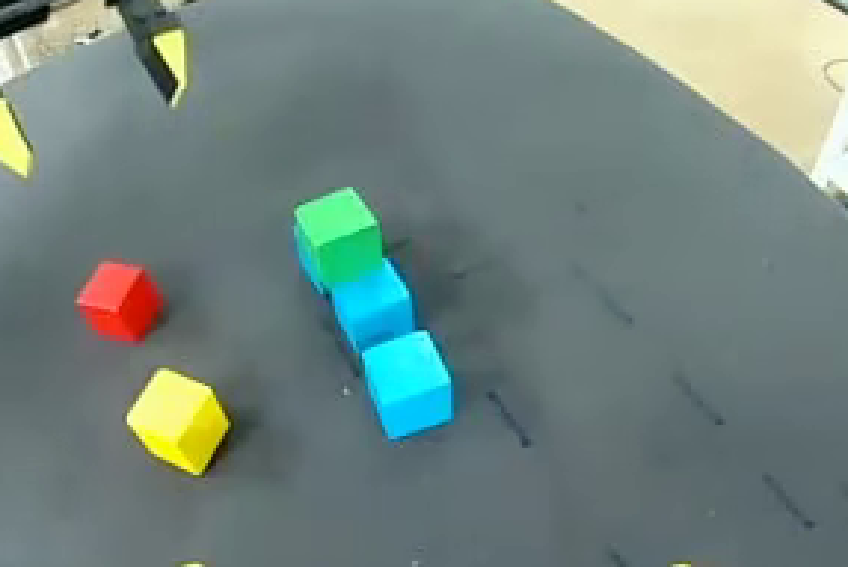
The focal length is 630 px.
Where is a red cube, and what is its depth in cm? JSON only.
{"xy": [123, 301], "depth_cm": 28.5}
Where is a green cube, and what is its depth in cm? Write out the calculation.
Position in the image: (339, 236)
Endpoints: (321, 196), (354, 276)
Span in the image = sqrt((354 - 321)^2 + (276 - 196)^2) = 87 px
Physical span: about 4.0 cm
Distance from the camera = focal length * physical span / span in the image = 630 * 4.0 / 87 = 29.0 cm
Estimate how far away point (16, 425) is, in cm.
27.0
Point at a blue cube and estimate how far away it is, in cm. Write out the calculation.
Position in the image: (404, 375)
Endpoints: (394, 339), (424, 429)
Span in the image = sqrt((424 - 394)^2 + (429 - 339)^2) = 95 px
Physical span: about 4.0 cm
Distance from the camera = focal length * physical span / span in the image = 630 * 4.0 / 95 = 26.5 cm
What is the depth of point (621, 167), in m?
0.387
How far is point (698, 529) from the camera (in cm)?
24.4
